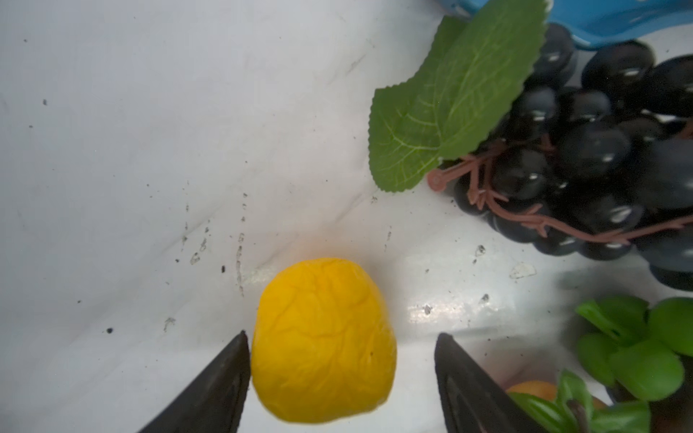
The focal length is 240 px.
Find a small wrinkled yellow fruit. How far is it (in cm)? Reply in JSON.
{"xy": [323, 358], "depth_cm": 7.6}
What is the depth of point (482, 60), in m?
0.07
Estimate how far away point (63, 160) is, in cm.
11.8
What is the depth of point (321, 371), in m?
0.07
